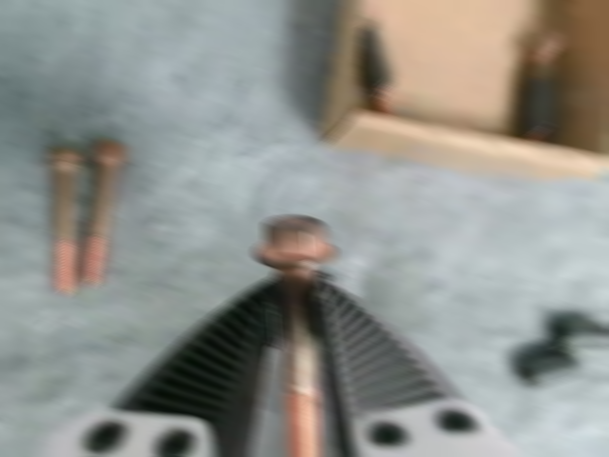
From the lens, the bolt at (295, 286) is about 11 centimeters away.
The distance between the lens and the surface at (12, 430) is 22 centimeters.
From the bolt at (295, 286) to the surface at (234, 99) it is 16 centimeters.
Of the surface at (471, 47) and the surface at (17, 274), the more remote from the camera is the surface at (471, 47).
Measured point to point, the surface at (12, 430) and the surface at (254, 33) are 25 centimeters apart.
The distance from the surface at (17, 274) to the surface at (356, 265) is 18 centimeters.
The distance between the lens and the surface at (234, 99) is 24 centimeters.
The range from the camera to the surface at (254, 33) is 25 centimeters.
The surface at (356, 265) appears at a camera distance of 26 centimeters.
